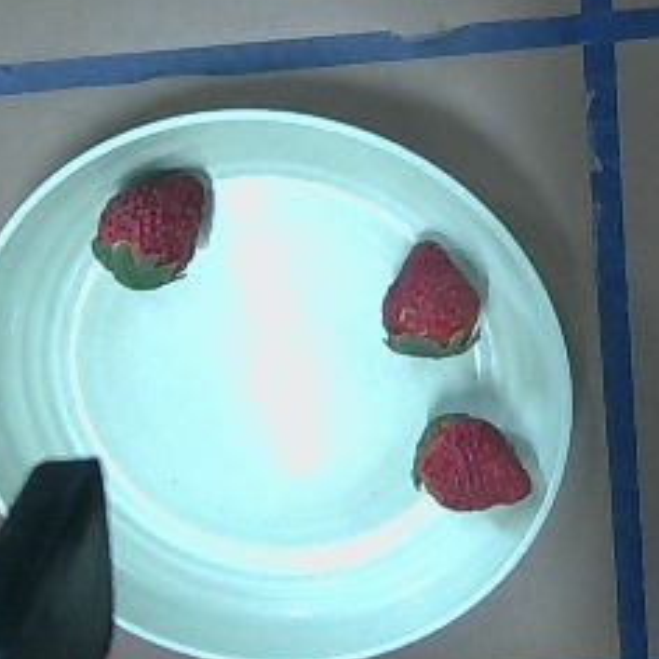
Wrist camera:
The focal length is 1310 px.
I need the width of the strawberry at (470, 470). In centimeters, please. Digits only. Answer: 3.4
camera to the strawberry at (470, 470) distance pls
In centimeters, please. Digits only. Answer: 41.1
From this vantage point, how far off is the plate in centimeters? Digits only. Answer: 43.8
